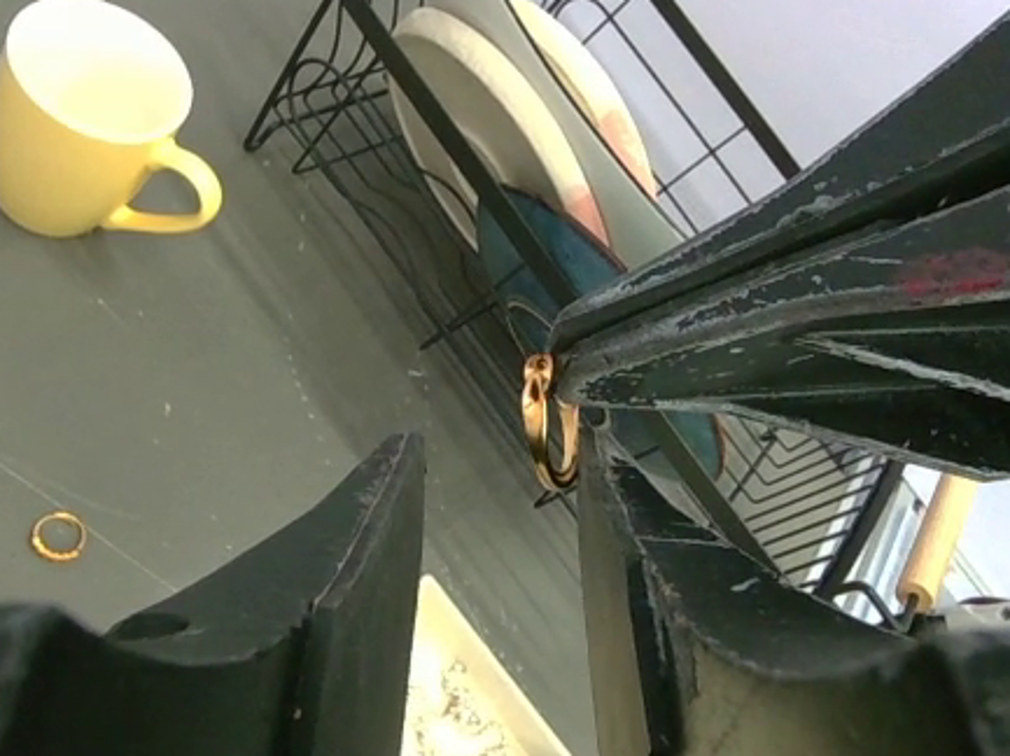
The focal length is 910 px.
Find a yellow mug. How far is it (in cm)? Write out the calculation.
Pixel: (92, 94)
Opposite edges: (97, 2), (105, 228)
Apparent size = √((105 − 97)² + (228 − 2)²) = 226 px
Physical size ≈ 11.0 cm
Depth = focal length × physical size ÷ apparent size = 910 × 11.0 ÷ 226 = 44.3 cm
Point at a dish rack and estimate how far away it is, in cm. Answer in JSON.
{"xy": [801, 502], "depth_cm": 75.6}
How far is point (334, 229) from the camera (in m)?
0.589
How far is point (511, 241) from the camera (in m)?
0.467
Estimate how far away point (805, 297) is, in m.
0.120
